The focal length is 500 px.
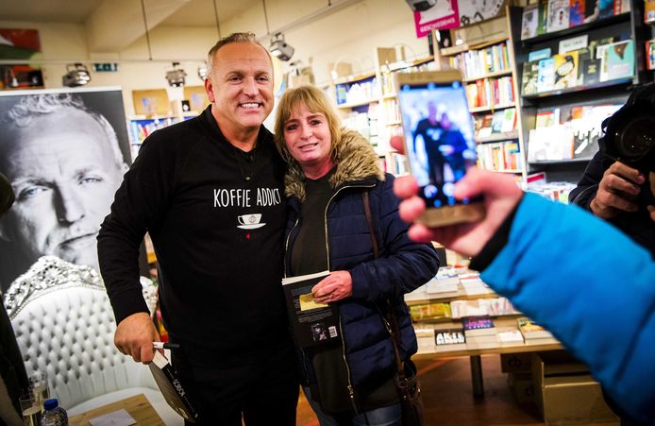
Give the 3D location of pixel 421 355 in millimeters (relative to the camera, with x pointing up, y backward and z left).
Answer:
(-825, -2922, -544)

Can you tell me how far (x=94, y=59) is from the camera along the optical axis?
9.38 m

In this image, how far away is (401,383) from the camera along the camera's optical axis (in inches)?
64.1

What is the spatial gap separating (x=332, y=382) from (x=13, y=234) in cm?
273

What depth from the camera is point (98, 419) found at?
2.02 m

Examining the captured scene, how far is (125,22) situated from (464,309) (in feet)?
23.6

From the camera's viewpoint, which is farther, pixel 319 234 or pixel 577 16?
pixel 577 16

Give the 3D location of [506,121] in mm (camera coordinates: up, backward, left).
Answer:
(907, -4996, -1771)

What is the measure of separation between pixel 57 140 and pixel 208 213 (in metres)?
2.32

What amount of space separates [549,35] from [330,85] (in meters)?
3.23

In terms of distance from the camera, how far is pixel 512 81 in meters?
4.86

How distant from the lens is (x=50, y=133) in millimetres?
3393

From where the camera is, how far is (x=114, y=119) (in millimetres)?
3607

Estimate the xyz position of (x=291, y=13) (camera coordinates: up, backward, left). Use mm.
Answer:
(3278, -8305, 598)

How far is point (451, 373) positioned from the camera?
3.65m

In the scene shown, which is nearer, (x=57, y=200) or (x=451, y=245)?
(x=451, y=245)

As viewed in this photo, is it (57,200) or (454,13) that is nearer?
(57,200)

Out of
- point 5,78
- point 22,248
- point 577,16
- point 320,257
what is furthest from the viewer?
point 5,78

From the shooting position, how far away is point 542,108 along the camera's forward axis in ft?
16.0

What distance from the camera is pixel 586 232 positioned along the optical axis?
0.54 metres

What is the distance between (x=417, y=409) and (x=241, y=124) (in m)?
1.12

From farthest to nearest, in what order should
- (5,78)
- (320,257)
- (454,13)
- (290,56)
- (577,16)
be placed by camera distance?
(5,78)
(290,56)
(454,13)
(577,16)
(320,257)

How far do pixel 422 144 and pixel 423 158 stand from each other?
0.02 m
